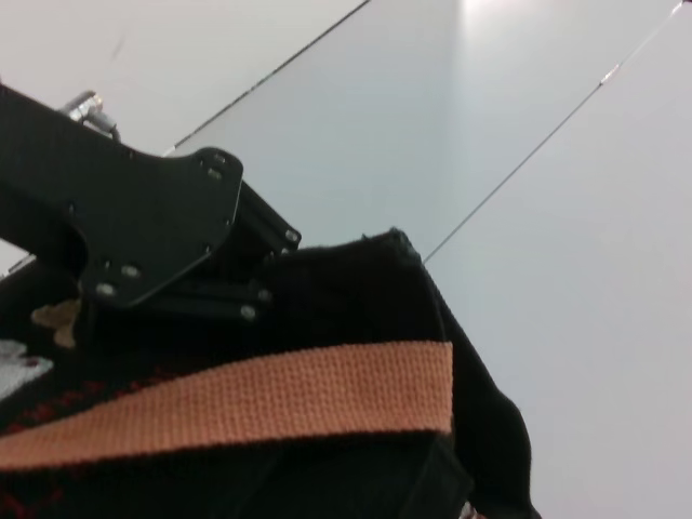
the depth at the spot at pixel (310, 64)?
Answer: about 96.7 cm
Depth estimate for the spot at pixel (348, 138), please.
Answer: about 87.9 cm
Using depth, how far is the spot at pixel (296, 23) from the spot at pixel (310, 64)?
Answer: about 5.9 cm
The spot at pixel (582, 443): less than 88 cm from camera?
Answer: yes
How far back from the lens is the spot at pixel (48, 42)?
Answer: about 71.7 cm
Can you measure the spot at pixel (582, 443) to the spot at pixel (671, 412)?
Answer: about 9.4 cm
The spot at pixel (296, 23) vs the spot at pixel (671, 412): is the first one farther from the camera?
Answer: yes
Work out how far the spot at pixel (348, 138) is from the spot at pixel (48, 42).
Answer: about 37.0 cm
